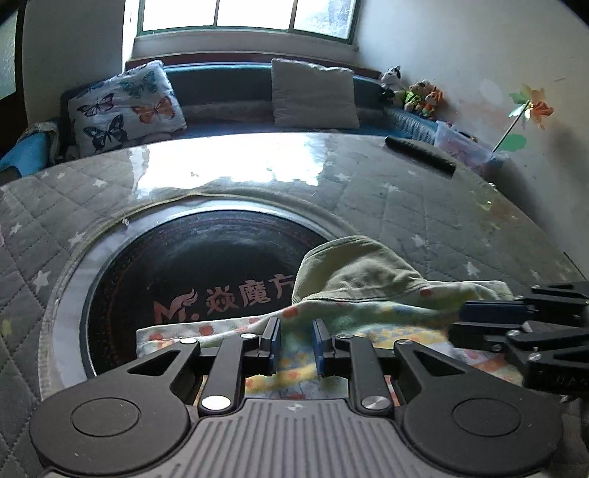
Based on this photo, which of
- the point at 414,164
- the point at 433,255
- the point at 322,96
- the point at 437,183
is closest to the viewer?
the point at 433,255

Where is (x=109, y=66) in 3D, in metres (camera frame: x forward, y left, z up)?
(1.082, 1.178, 1.205)

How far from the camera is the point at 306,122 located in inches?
62.66

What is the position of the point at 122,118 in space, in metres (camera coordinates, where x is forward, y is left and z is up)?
(1.036, 0.884, 0.705)

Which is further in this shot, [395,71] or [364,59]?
[364,59]

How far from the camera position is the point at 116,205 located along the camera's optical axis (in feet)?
0.850

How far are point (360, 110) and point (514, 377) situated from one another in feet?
6.694

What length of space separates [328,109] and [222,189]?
1618 millimetres

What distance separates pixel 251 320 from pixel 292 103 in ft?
5.618

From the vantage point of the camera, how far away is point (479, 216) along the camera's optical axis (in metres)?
0.367

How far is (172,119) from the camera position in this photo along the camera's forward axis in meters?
1.210

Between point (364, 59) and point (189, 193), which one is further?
point (364, 59)

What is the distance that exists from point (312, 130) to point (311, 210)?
1472mm

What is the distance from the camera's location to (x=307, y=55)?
2045 millimetres

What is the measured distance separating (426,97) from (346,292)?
2.026m

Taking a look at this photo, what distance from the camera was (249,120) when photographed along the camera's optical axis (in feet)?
5.152

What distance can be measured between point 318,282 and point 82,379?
0.630 feet

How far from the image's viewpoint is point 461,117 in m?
1.437

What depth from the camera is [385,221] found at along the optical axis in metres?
0.303

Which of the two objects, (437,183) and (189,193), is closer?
(189,193)

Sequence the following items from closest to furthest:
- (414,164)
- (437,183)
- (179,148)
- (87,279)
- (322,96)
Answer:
(87,279) < (179,148) < (437,183) < (414,164) < (322,96)

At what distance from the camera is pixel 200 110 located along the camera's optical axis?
4.638 ft

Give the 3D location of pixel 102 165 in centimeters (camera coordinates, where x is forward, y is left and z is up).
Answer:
(32.6, 30.2, 14.4)
